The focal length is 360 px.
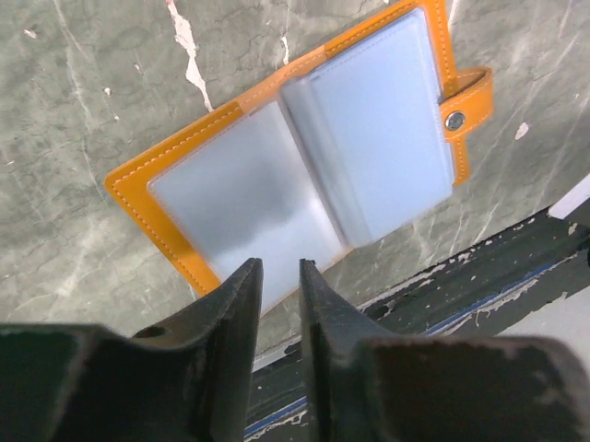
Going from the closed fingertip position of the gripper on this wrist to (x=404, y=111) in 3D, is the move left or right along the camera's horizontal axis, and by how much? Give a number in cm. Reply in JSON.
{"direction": "right", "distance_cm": 4.8}

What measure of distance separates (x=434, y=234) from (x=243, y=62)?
15.6 centimetres

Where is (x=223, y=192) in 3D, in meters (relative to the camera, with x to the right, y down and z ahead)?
(-0.030, -0.013, 0.152)

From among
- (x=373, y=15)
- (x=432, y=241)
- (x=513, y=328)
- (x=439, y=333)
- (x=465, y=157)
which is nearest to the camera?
(x=439, y=333)

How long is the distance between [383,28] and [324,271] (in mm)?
121

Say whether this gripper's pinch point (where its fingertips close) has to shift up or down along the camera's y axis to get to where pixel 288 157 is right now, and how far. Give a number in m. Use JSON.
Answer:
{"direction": "up", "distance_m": 0.047}

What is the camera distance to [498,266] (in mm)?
271

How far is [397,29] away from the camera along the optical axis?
14.4 centimetres

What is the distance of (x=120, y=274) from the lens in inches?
6.29

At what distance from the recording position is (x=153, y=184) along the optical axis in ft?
0.459

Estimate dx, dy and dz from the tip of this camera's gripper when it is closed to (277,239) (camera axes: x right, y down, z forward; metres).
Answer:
(-0.009, -0.011, 0.024)

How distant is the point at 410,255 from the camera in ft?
0.750

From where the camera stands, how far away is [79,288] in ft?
0.510

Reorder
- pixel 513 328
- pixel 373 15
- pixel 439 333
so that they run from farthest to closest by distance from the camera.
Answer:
1. pixel 513 328
2. pixel 373 15
3. pixel 439 333

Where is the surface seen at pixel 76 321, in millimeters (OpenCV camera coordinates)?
(-49, 22, 81)

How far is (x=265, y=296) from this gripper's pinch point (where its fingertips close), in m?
0.046

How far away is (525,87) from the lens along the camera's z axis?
0.199 metres

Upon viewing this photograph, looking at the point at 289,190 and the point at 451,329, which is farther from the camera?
the point at 289,190

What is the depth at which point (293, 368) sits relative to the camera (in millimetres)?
235

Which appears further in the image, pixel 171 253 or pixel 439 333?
pixel 171 253

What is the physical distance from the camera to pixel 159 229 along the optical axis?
0.149 m

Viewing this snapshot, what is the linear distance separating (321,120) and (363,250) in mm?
88

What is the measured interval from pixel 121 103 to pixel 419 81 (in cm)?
12.2

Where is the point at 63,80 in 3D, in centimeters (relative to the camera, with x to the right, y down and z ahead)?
(-7.7, -4.8, 11.9)

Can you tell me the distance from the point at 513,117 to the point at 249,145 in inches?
6.26

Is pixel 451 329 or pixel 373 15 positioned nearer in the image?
pixel 451 329

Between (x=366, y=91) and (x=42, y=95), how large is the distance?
11.9 centimetres
